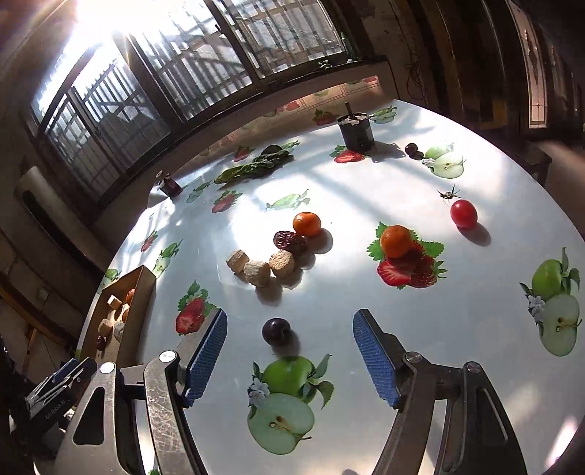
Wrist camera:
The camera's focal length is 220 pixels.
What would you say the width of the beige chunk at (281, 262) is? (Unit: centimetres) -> about 2.6 cm
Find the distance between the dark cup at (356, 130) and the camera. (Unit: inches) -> about 13.4 in
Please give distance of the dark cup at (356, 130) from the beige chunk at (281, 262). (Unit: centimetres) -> about 27.5 cm
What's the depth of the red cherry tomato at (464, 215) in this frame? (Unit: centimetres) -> about 17.0 cm
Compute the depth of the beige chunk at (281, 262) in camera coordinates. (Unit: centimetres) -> about 24.3 cm
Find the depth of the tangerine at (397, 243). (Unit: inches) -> about 7.4 in
